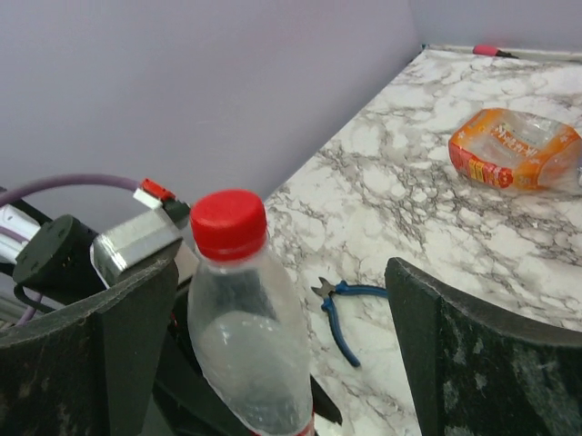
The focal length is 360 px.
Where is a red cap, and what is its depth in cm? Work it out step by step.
Position in the image: (229, 218)
Opposite edges: (193, 232), (265, 218)
Size in pixels = √((265 − 193)² + (232 − 218)²) = 73 px
Physical size ≈ 3.0 cm
Depth = focal length × physical size ÷ size in pixels = 360 × 3.0 ÷ 73 = 14.8 cm
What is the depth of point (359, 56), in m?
0.816
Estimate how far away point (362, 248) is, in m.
0.592
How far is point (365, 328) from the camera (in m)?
0.508
